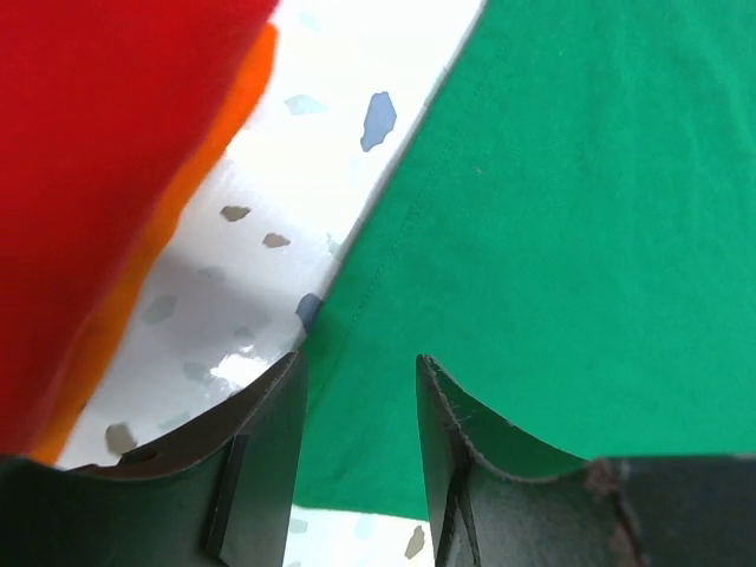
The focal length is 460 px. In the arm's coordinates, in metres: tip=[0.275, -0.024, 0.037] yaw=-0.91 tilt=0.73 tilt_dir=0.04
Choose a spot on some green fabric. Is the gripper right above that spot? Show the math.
Green fabric: at (555, 245)
Going straight down, the gripper lands at: (324, 332)
Error right in the image: about 0.118 m
Error up in the image: about 0.025 m
Image right, in the arm's axes = (cos(yaw), sin(yaw)) = (cos(-0.91), sin(-0.91)) = (0.614, -0.790)
Image up, in the arm's axes = (-sin(yaw), cos(yaw)) = (0.790, 0.614)
Move = error right * image right + error up * image up = 0.118 * (0.614, -0.790) + 0.025 * (0.790, 0.614) = (0.092, -0.078) m
Goal = tip + move = (0.275, -0.024) + (0.092, -0.078) = (0.367, -0.102) m
Length of the move = sqrt(0.092^2 + (-0.078)^2) = 0.121 m
Lined up (within 0.02 m)? 0.121 >= 0.02, so no
